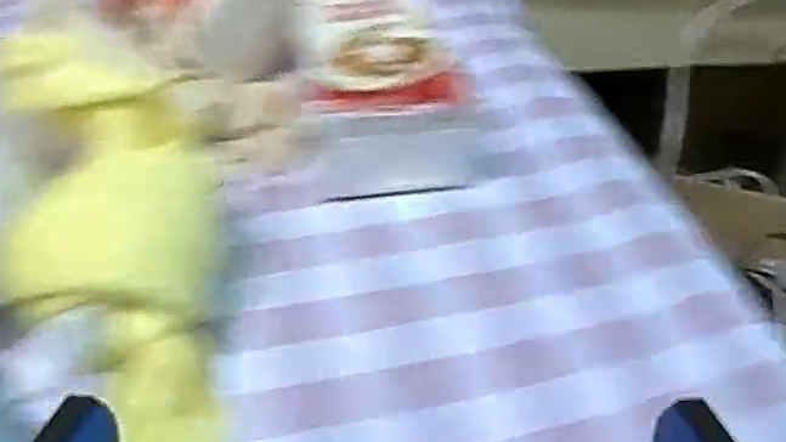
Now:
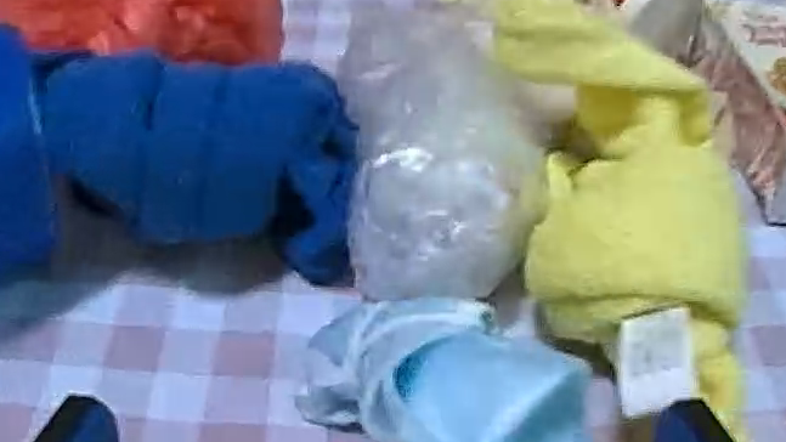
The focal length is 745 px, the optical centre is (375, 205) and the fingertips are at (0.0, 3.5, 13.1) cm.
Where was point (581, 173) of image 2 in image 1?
[42, 189]
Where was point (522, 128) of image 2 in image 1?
[22, 155]
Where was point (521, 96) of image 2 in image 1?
[24, 127]
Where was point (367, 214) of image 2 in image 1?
out of view
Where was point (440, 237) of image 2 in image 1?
out of view
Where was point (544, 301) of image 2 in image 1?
[6, 309]
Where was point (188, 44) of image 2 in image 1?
out of view
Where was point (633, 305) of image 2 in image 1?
[56, 304]
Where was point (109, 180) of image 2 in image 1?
out of view
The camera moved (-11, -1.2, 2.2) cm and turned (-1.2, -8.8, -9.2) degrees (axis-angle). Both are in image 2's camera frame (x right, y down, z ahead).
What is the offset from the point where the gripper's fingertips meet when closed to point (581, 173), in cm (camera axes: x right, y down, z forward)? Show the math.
Same point in image 1: (42, 189)
Lens distortion: too large to triangulate
Depth ≈ 17.6 cm
Right of the camera = (x − centre x) × depth ÷ focal length = (581 − 375) × 17.6 ÷ 745 = 4.9 cm
Down from the camera = (y − centre y) × depth ÷ focal length = (173 − 205) × 17.6 ÷ 745 = -0.8 cm
From the fingertips = (right, down, depth) − fingertips = (4.9, -0.8, 17.6) − (0.0, 3.5, 13.1) = (4.9, -4.3, 4.5) cm
Between the fingers? no
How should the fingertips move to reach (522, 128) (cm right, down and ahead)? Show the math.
Same point in image 1: (22, 155)
Lens distortion: too large to triangulate
Depth ≈ 19.0 cm
Right of the camera = (x − centre x) × depth ÷ focal length = (522 − 375) × 19.0 ÷ 745 = 3.7 cm
Down from the camera = (y − centre y) × depth ÷ focal length = (128 − 205) × 19.0 ÷ 745 = -2.0 cm
From the fingertips = (right, down, depth) − fingertips = (3.7, -2.0, 19.0) − (0.0, 3.5, 13.1) = (3.7, -5.5, 5.9) cm
Between the fingers? no
